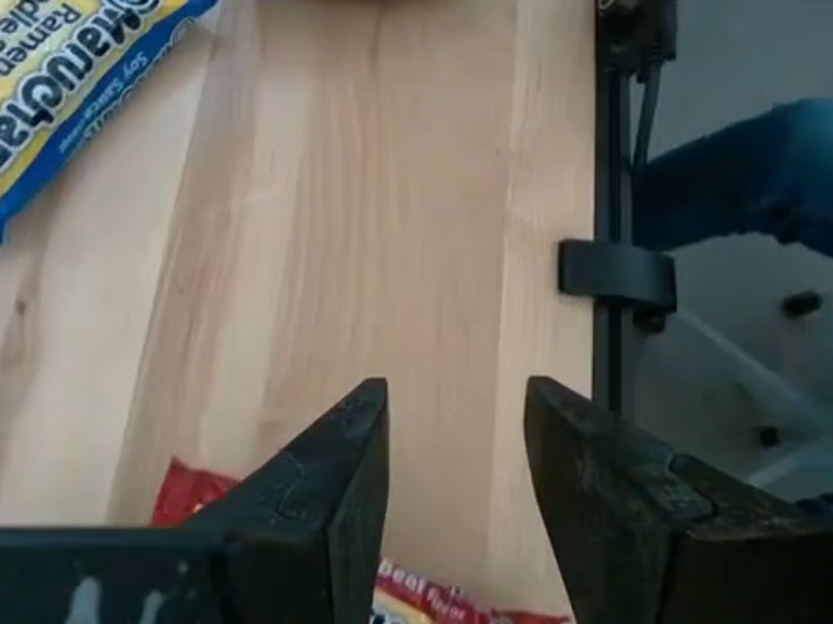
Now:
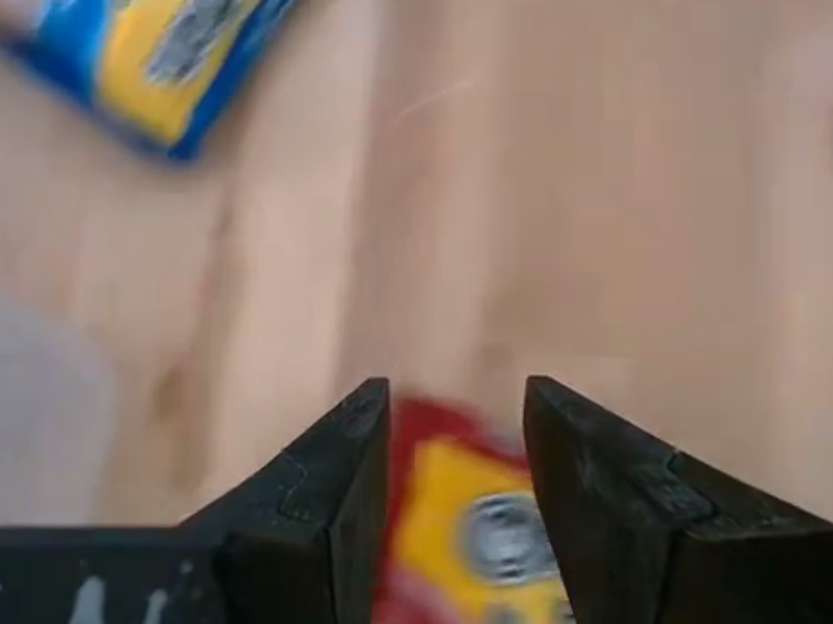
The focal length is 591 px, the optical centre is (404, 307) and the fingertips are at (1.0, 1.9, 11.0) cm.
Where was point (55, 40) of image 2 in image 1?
out of view
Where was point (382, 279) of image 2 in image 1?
[178, 360]
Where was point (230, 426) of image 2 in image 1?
[14, 493]
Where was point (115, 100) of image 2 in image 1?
out of view
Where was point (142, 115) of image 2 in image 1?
out of view
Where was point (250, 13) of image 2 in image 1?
[69, 115]
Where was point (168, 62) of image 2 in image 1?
out of view
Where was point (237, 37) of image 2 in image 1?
[55, 134]
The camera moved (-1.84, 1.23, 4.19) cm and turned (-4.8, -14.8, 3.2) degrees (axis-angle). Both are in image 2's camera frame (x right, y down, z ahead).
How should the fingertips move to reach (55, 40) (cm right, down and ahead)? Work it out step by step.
In image 1: out of view, so can't triangulate
Estimated depth: about 18.7 cm
Right of the camera: about -11.2 cm
Down from the camera: about -8.6 cm
Offset = (right, down, depth) - fingertips = (-11.2, -8.6, 18.7) - (1.0, 1.9, 11.0) = (-12.2, -10.5, 7.7) cm
Would the fingertips close on that exact spot? no
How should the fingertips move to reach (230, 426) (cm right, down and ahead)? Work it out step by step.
In image 1: (14, 493)
Lens distortion: small, but the shift is too small to rely on once the turn is undone
Estimated depth: about 18.9 cm
Right of the camera = (x - centre x) * depth / focal length = (230 - 404) * 18.9 / 591 = -5.6 cm
Down from the camera = (y - centre y) * depth / focal length = (426 - 307) * 18.9 / 591 = 3.8 cm
Offset = (right, down, depth) - fingertips = (-5.6, 3.8, 18.9) - (1.0, 1.9, 11.0) = (-6.6, 1.9, 7.9) cm
Would the fingertips close on that exact spot? no
